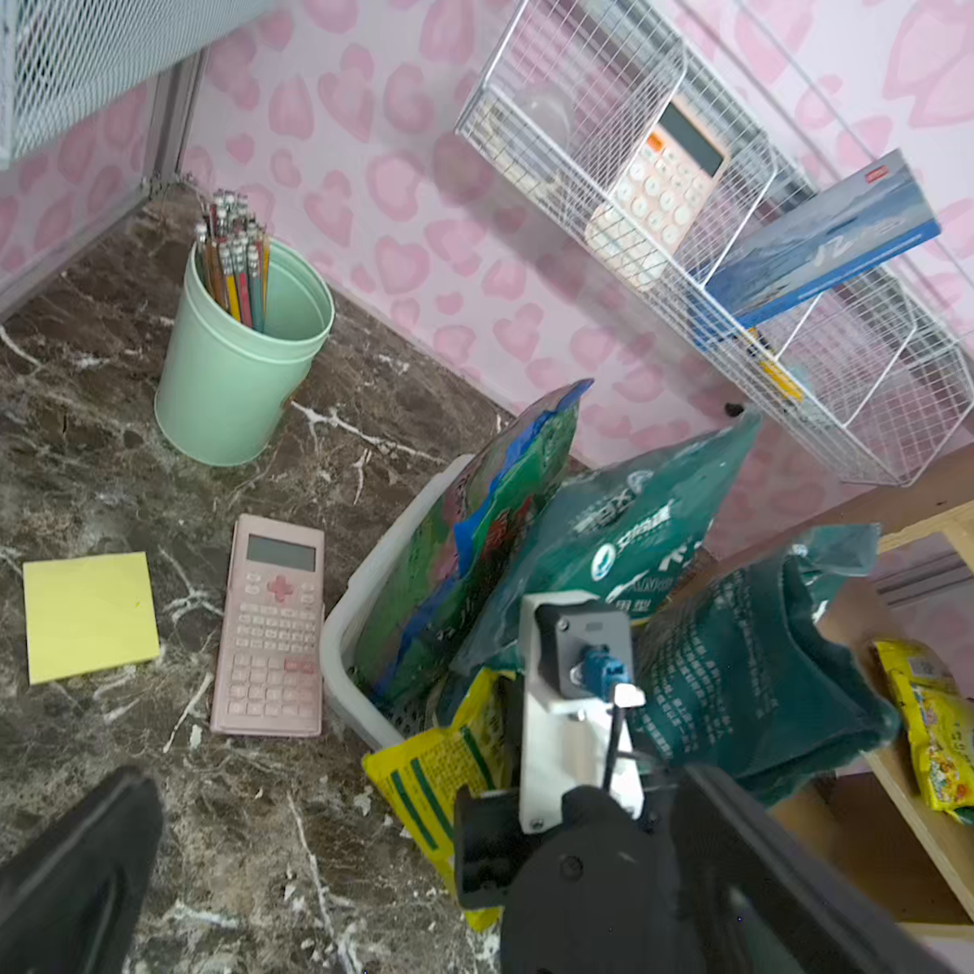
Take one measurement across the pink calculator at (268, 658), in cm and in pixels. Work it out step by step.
True span ~ 16.0 cm
Edge pixels: (265, 734), (274, 520)
Span in pixels = sqrt((274 - 265)**2 + (734 - 520)**2) = 214 px
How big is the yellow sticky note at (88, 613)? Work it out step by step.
True span ~ 7.4 cm
Edge pixels: (83, 557), (94, 670)
Span in pixels = sqrt((94 - 83)**2 + (670 - 557)**2) = 114 px
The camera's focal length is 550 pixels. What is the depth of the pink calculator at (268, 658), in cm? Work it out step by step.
Depth = focal length * true span / span in pixels = 550 * 16.0 / 214 = 41.1 cm
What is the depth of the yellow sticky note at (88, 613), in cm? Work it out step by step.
Depth = focal length * true span / span in pixels = 550 * 7.4 / 114 = 35.7 cm
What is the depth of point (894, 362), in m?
0.60
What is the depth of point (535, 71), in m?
0.52
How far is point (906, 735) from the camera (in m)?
0.54
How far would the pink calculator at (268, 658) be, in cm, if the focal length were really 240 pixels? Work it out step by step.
Depth = focal length * true span / span in pixels = 240 * 16.0 / 214 = 17.9 cm
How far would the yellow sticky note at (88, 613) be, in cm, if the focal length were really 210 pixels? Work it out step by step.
Depth = focal length * true span / span in pixels = 210 * 7.4 / 114 = 13.6 cm
